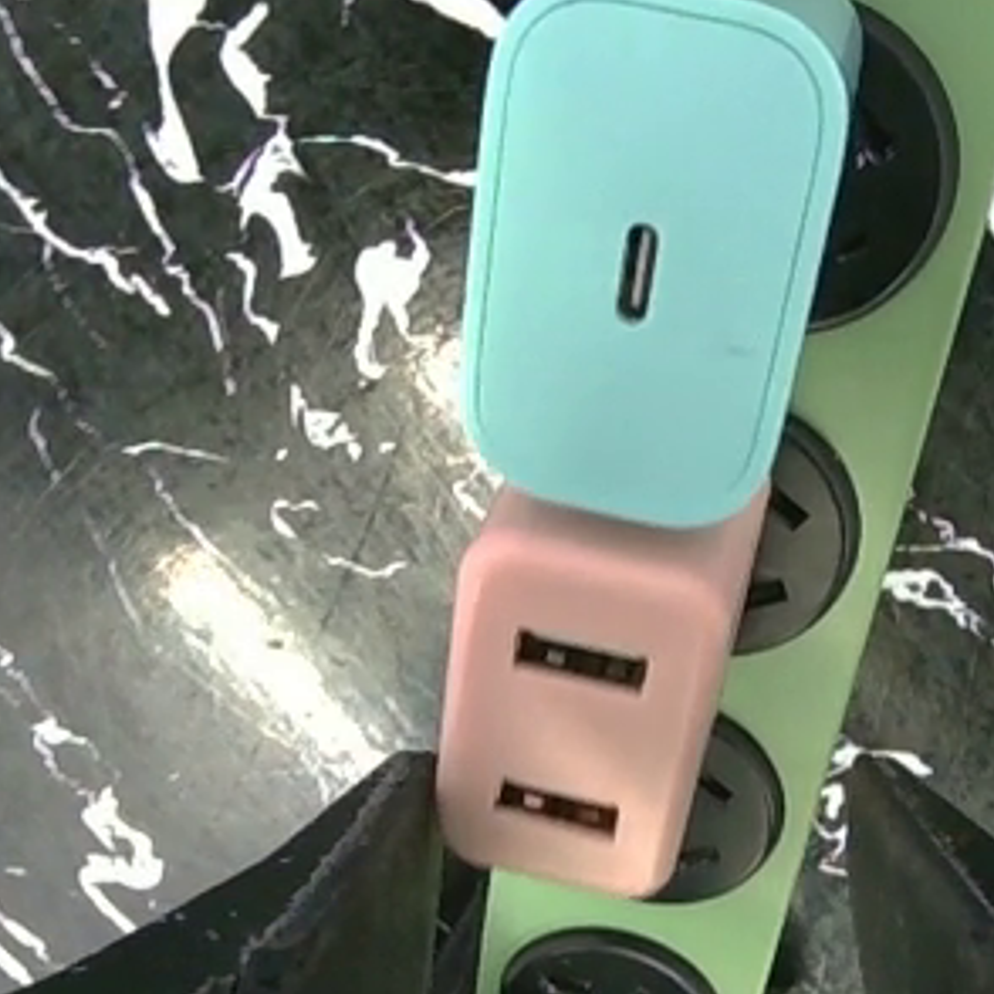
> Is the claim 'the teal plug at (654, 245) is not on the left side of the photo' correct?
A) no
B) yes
B)
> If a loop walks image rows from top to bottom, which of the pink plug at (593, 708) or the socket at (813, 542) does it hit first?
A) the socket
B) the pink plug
A)
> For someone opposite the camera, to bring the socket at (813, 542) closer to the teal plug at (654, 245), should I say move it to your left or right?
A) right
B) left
A)
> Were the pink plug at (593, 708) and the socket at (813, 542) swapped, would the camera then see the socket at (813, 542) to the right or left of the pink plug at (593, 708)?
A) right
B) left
B)
